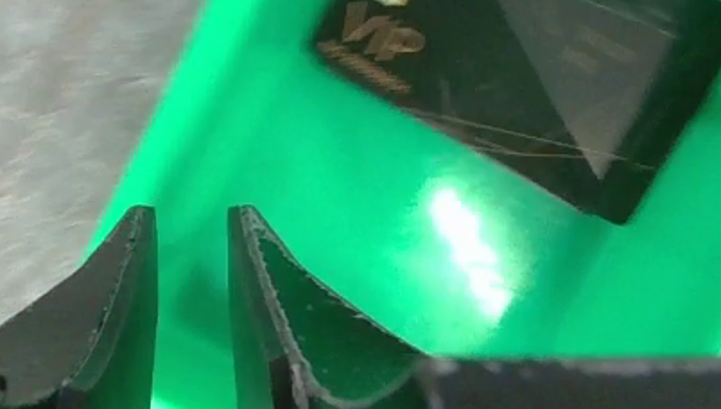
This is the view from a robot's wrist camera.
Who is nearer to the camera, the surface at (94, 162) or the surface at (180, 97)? surface at (180, 97)
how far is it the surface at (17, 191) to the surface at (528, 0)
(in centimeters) 16.0
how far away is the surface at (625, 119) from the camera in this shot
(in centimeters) 20.8
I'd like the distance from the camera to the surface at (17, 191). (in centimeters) 23.1
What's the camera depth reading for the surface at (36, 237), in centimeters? 23.3
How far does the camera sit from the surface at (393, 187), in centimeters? 22.6
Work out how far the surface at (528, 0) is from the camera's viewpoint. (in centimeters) 20.5
